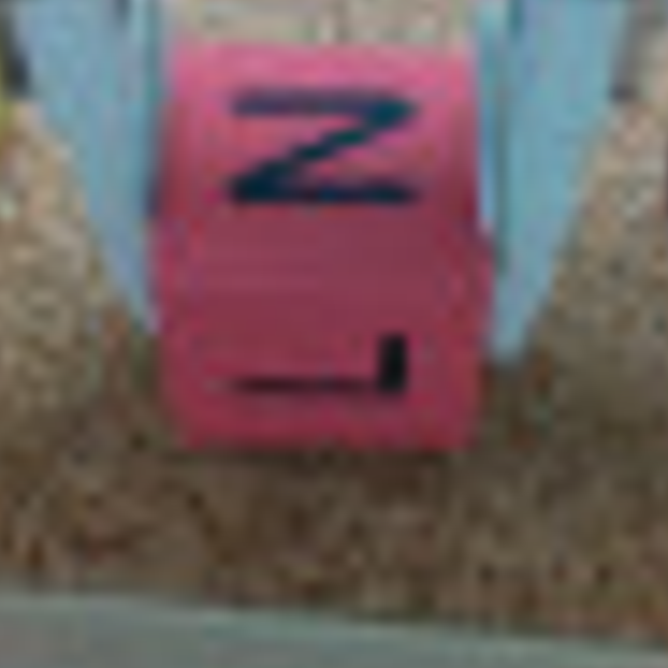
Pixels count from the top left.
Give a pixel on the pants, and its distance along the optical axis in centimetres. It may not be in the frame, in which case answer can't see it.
can't see it
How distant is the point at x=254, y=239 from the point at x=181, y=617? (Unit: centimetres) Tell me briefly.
Roughly 4.5 centimeters.
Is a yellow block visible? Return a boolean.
False
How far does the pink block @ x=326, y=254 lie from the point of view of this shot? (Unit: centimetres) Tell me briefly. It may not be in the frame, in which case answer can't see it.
I'd say 16.3 centimeters.
